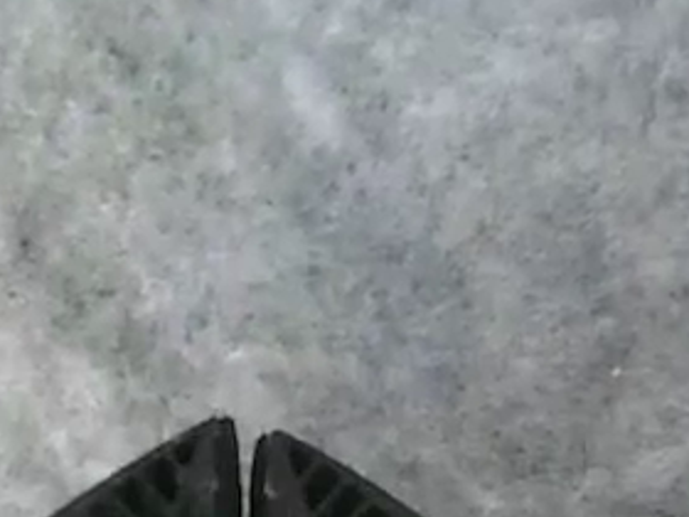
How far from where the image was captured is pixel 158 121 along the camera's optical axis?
0.131m

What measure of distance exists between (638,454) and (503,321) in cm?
2.6

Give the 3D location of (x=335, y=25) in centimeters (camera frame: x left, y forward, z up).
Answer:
(0.1, 13.0, 2.7)

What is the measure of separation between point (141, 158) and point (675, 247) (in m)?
0.067

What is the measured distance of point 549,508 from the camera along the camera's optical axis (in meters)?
0.147

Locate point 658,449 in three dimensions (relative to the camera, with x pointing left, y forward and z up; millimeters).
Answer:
(-41, 146, -25)

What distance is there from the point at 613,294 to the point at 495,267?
0.016 meters

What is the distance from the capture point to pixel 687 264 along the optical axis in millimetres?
141

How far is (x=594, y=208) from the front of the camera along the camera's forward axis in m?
0.139

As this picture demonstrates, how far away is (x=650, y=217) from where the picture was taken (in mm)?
140

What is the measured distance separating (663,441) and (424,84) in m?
0.057

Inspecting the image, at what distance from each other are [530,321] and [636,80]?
1.28 inches

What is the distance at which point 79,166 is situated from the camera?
131mm

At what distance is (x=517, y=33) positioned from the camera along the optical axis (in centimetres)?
13.3

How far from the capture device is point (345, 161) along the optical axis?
134 mm

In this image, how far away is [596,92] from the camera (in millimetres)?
135

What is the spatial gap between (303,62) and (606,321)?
51mm

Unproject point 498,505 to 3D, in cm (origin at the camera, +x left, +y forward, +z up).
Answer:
(-2.0, 14.6, -3.3)
